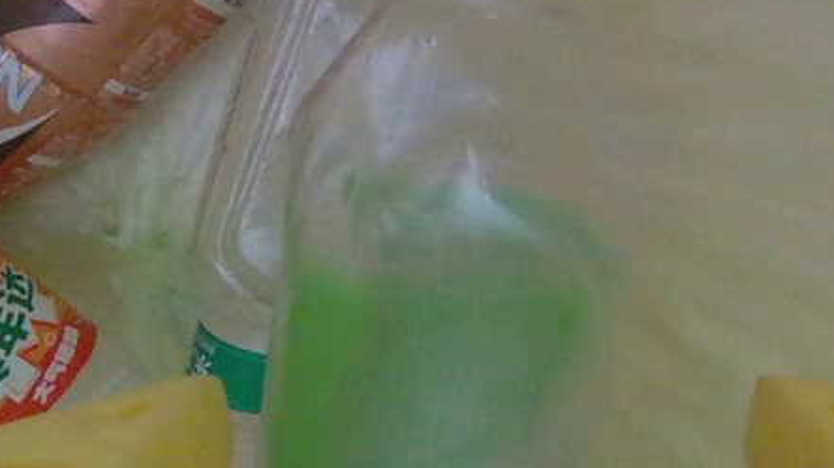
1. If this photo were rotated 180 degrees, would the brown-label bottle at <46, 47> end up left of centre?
No
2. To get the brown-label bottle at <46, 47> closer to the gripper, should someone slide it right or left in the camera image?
Right
